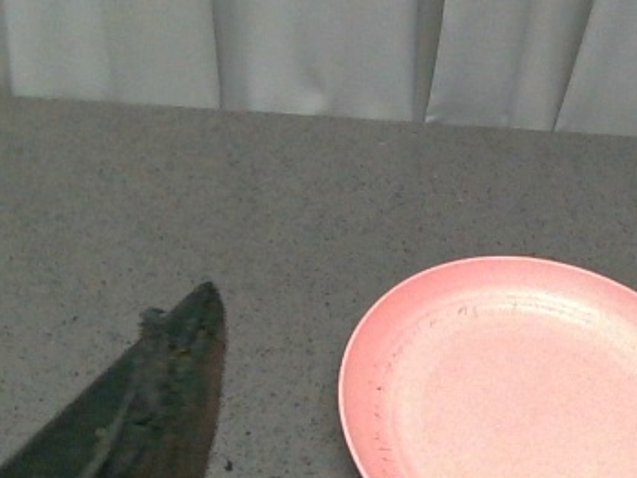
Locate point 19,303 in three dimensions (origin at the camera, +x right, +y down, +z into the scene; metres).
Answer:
(-0.198, 0.042, 0.507)

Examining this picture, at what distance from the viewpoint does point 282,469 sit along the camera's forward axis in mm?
403

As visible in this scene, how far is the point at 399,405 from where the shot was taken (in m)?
0.425

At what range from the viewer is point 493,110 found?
68.8cm

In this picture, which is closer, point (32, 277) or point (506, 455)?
point (506, 455)

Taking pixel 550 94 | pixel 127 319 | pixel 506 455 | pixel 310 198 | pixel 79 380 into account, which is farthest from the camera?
pixel 550 94

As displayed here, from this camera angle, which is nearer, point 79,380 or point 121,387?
point 121,387

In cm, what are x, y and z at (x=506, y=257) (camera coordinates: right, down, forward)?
(12.7, 1.2, 49.1)

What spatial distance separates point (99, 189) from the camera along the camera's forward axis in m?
0.607

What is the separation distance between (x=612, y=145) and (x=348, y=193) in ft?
0.872

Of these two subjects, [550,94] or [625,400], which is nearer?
[625,400]

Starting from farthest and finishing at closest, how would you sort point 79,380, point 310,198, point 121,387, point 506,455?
point 310,198, point 79,380, point 506,455, point 121,387

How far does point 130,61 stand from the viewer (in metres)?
0.695

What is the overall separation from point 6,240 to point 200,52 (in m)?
0.244

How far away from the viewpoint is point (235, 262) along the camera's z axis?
53.7 cm

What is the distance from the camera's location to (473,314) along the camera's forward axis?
47.6cm

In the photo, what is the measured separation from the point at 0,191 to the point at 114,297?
0.173 meters

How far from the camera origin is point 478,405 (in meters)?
0.426

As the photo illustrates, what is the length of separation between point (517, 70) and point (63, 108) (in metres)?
0.433

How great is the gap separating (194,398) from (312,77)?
0.624m

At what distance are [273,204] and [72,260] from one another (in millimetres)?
155

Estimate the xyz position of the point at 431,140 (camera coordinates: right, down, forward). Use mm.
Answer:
(105, -92, 673)

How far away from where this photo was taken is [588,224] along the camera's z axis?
1.884 feet
